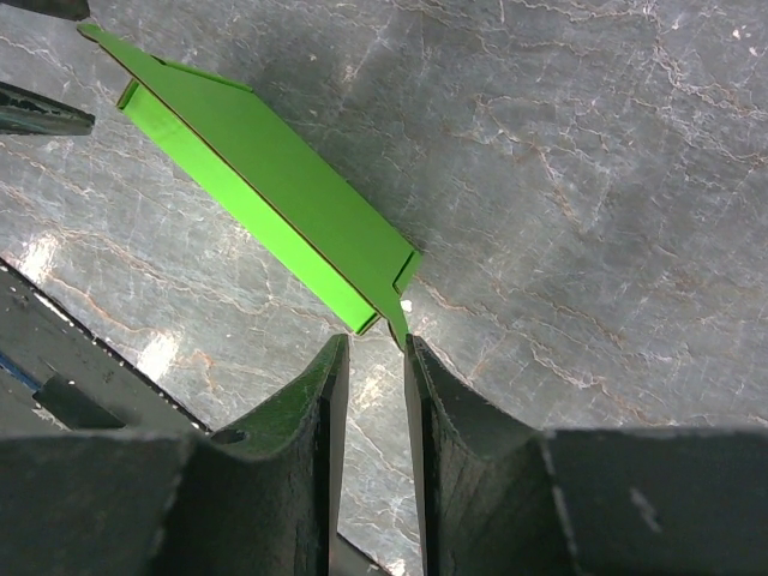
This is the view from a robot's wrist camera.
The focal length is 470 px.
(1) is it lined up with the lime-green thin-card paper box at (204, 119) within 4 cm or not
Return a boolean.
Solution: False
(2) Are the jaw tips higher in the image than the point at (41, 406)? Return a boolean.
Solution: True.
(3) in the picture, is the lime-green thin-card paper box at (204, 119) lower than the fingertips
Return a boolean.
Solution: False.
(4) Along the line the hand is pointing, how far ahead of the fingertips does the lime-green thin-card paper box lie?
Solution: ~7.1 cm.
